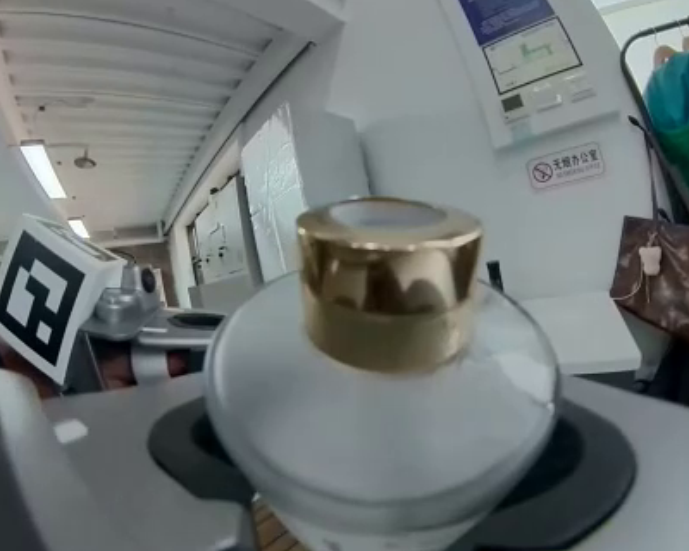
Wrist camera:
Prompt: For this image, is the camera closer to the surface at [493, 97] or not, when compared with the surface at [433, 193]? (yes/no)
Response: yes

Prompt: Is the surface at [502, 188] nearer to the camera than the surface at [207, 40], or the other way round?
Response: the surface at [502, 188]

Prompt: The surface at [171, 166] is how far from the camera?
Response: 109.6 inches

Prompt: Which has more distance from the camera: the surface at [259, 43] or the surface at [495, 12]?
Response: the surface at [259, 43]

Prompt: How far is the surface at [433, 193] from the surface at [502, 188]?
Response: 10.6 inches

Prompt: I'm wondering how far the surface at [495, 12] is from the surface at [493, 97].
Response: 13.5 inches

